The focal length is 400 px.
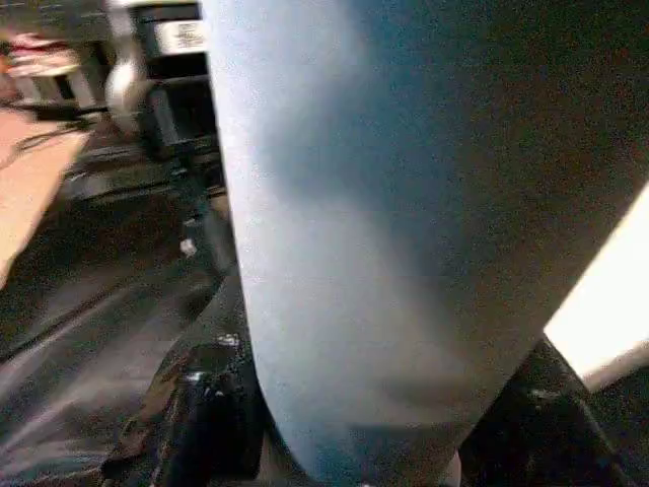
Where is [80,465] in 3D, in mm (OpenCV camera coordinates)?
(-90, 82, 148)

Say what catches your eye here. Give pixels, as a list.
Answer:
- pale leg [395, 233]

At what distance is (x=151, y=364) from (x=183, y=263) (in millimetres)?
64

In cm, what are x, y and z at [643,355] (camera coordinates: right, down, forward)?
(12.9, 4.4, 16.0)

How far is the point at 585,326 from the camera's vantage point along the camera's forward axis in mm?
172

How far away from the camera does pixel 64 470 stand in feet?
0.48

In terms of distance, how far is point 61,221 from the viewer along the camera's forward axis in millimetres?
250

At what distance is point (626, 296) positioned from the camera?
0.18 metres

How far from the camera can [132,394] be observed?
0.549 feet

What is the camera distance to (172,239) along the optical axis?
0.24 metres

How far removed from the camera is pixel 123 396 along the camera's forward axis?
168 mm

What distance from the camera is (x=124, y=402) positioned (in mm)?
165
